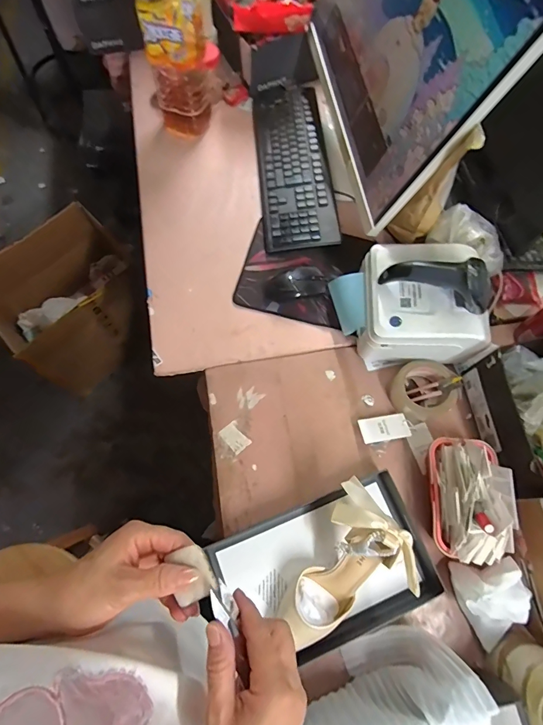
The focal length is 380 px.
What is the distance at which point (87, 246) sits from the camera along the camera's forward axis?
1.275 m

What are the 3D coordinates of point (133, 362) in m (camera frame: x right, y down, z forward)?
(-0.462, 0.001, 1.267)

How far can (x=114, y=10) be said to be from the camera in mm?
918

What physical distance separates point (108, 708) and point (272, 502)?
0.375 meters

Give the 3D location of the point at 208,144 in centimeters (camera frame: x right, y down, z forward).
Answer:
(-14.2, -49.2, 85.4)

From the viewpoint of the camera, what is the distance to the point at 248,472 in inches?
24.25

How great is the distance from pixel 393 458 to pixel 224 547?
0.306m

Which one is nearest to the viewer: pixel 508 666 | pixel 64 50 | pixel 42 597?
pixel 42 597

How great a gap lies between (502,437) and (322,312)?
0.362 meters

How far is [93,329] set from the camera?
1.029m

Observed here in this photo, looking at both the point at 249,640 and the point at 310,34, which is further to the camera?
the point at 310,34

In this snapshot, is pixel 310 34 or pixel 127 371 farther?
pixel 127 371

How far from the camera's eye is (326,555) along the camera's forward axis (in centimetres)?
57.5

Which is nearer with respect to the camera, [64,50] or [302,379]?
[302,379]

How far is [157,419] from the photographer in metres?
1.282

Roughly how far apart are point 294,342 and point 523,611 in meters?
0.510

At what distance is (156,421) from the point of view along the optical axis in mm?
1281

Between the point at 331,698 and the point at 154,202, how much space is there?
0.893m

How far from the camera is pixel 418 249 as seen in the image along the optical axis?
619 mm

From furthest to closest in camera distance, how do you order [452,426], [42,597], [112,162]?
[112,162] → [452,426] → [42,597]

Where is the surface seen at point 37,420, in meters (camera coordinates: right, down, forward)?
(-0.800, 0.199, 1.294)

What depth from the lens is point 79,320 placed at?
1.008 m

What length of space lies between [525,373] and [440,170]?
335 mm
